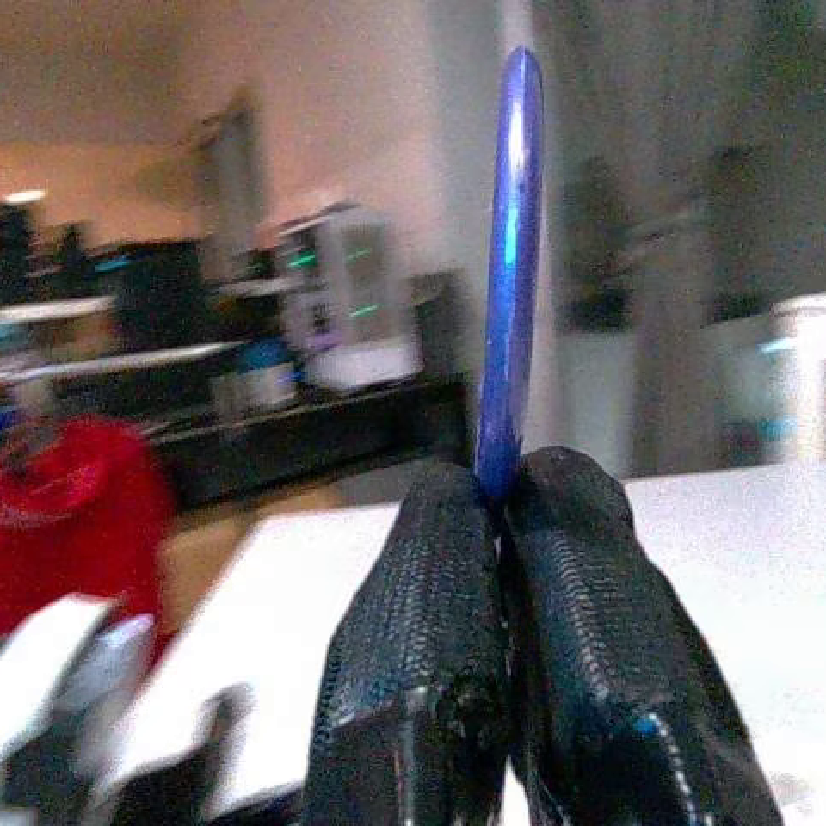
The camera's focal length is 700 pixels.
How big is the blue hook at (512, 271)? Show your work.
Physical span: about 5.6 cm
Edge pixels: (496, 503), (528, 50)
Span in the image = sqrt((528 - 496)^2 + (503 - 50)^2) = 454 px
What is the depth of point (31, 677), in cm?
17.5
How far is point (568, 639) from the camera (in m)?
0.062
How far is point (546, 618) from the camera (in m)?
0.065
